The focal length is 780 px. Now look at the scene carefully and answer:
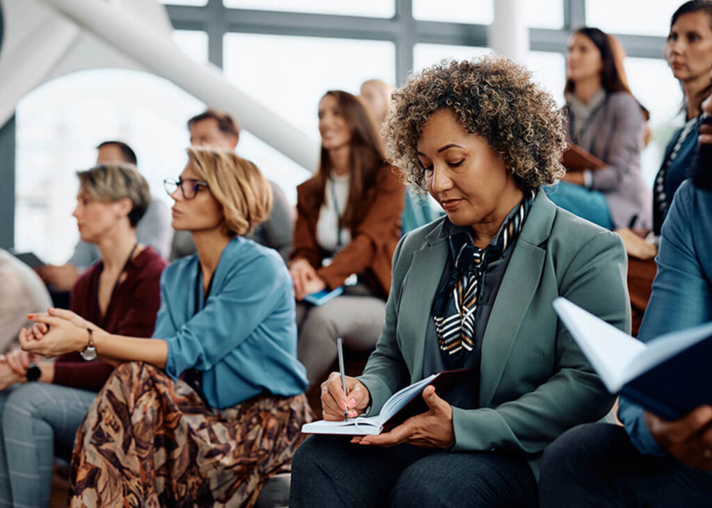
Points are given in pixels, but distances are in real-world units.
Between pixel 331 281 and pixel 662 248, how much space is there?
1718 millimetres

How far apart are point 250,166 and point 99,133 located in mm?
3395

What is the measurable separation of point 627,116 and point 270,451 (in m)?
1.86

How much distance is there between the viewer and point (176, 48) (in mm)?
4965

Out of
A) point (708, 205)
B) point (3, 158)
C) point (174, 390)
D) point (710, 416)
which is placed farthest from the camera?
point (3, 158)

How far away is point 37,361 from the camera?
2.45 m

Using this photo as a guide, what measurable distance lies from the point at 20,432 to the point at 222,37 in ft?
12.6

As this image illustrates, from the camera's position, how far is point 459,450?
1289 millimetres

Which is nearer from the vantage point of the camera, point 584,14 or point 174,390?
point 174,390

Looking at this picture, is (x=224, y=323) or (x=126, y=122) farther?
(x=126, y=122)

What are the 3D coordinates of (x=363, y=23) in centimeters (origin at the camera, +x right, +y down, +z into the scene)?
(6, -168, 568)

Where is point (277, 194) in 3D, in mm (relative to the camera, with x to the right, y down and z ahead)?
(-336, -255, 3324)

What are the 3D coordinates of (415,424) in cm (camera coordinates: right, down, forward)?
(10, 28, 128)

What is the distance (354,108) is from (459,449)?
1.88m

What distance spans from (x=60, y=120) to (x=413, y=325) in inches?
181

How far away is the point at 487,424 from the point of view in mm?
1272

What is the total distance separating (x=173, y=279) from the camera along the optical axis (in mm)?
2334

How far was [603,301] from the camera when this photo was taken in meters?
1.31

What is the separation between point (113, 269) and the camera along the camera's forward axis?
2662mm

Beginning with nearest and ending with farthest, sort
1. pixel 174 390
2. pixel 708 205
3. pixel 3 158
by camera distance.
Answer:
pixel 708 205, pixel 174 390, pixel 3 158

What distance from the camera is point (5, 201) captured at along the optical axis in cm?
528

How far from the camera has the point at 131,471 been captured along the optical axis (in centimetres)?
187
